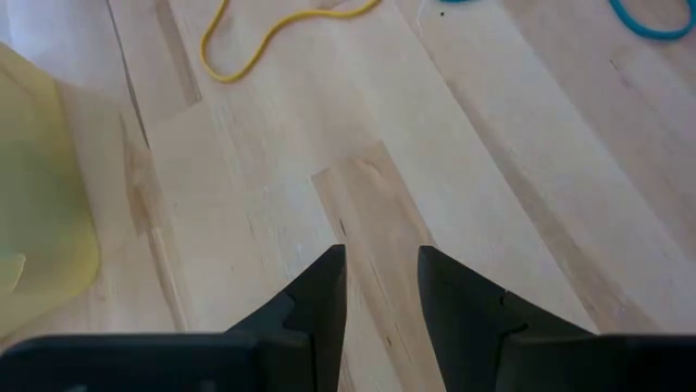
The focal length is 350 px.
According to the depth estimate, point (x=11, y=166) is 7 inches from the camera.
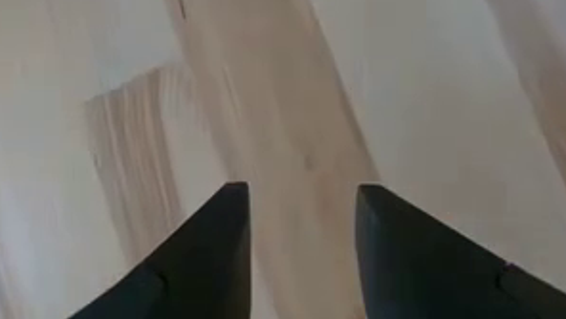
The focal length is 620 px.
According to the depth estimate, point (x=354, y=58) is 7 inches from the camera.
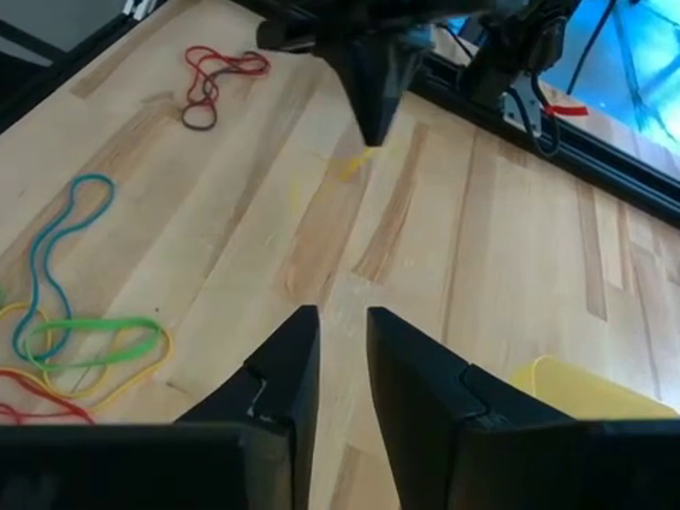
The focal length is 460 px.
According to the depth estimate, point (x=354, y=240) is 16 inches from the camera.
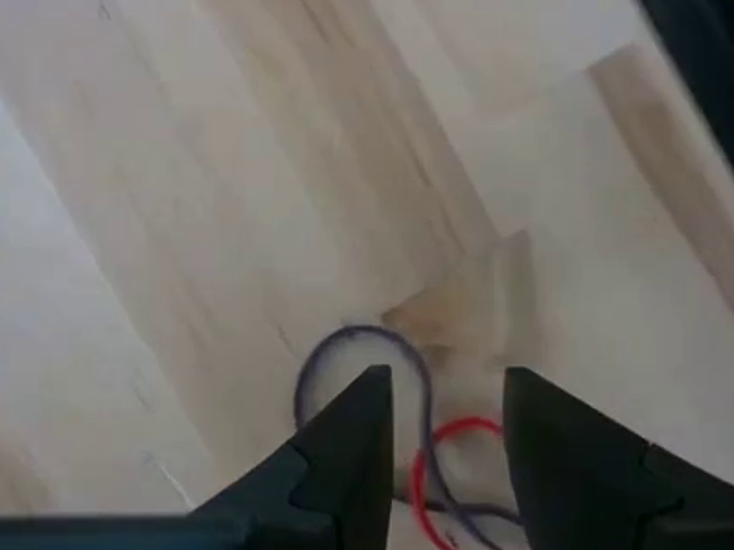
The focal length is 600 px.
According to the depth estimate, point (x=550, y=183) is 5 inches from the camera.
